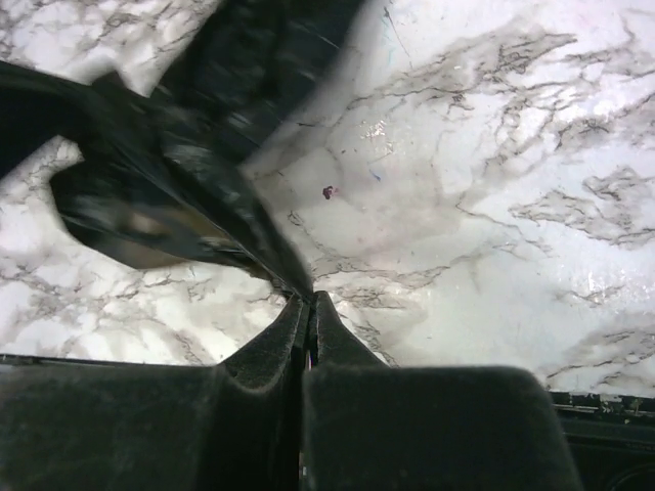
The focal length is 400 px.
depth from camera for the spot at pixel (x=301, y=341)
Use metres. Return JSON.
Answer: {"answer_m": 0.098}
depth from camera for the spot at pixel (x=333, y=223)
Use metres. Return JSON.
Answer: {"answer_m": 0.289}
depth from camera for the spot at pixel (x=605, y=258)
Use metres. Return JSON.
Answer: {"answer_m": 0.228}
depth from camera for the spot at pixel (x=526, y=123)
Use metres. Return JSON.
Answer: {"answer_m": 0.234}
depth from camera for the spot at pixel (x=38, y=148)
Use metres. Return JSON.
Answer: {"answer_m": 0.186}
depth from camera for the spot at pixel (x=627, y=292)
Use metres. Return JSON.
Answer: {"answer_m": 0.226}
